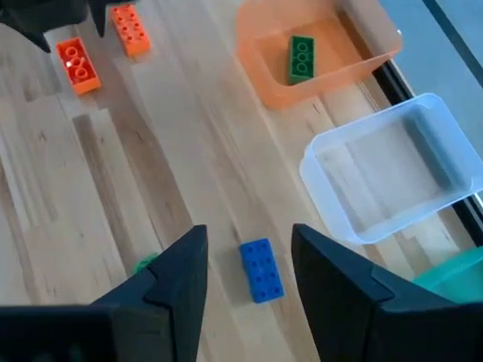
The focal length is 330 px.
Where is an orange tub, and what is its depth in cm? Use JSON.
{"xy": [349, 25], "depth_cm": 47.2}
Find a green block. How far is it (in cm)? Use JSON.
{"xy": [302, 43], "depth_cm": 43.8}
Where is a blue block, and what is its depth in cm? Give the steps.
Pixel: (264, 282)
Edges: (252, 242), (269, 300)
Size in pixels = √((269 - 252)² + (300 - 242)²) = 60 px
Real size ≈ 6.3 cm
Depth = focal length · real size / size in pixels = 330 · 6.3 / 60 = 34.6 cm
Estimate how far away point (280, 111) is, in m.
0.431
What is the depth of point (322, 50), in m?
0.465
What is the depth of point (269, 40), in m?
0.457
